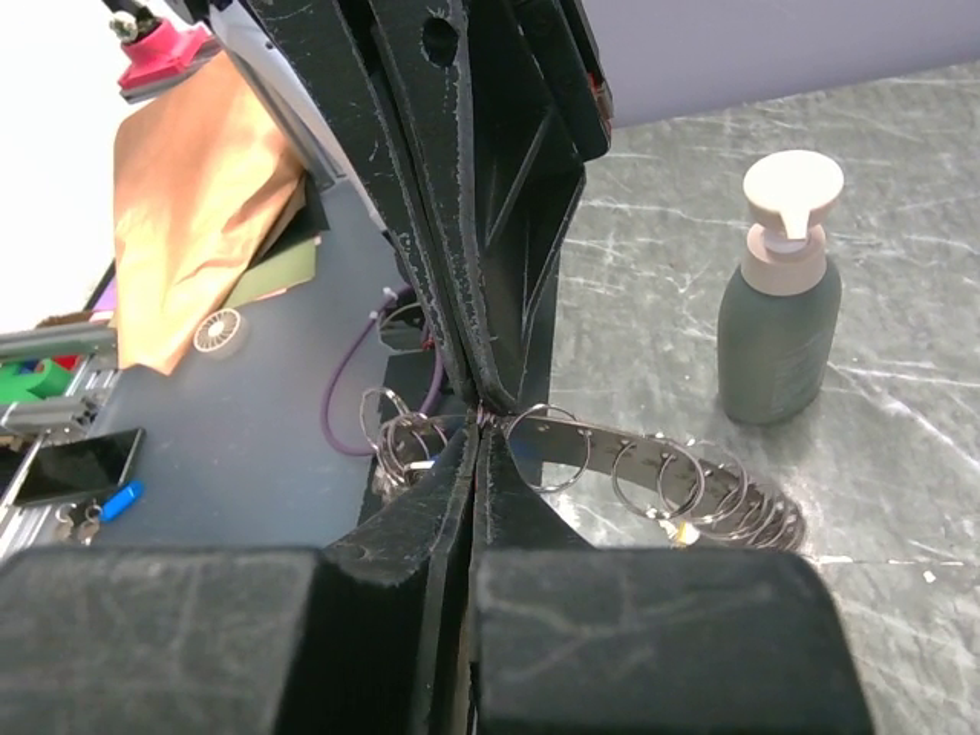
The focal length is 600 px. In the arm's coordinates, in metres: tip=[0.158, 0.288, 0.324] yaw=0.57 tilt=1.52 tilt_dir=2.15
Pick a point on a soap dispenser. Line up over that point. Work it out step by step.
Soap dispenser: at (781, 302)
Going straight down, the gripper lands at: (631, 669)
Gap right in the image ≈ 0.124 m
Gap up in the image ≈ 0.166 m
Image right, in the arm's axes = (cos(yaw), sin(yaw)) = (cos(0.57), sin(0.57)) = (0.842, 0.540)
Image up, in the arm's axes = (-sin(yaw), cos(yaw)) = (-0.540, 0.842)
Move = gap right * image right + gap up * image up = 0.124 * (0.842, 0.540) + 0.166 * (-0.540, 0.842) = (0.015, 0.207) m
Target = tip + move = (0.158, 0.288) + (0.015, 0.207) = (0.173, 0.495) m
Distance to move = sqrt(0.015^2 + 0.207^2) = 0.208 m
Lined up to begin with (within 0.02 m)? 0.208 >= 0.02, so no
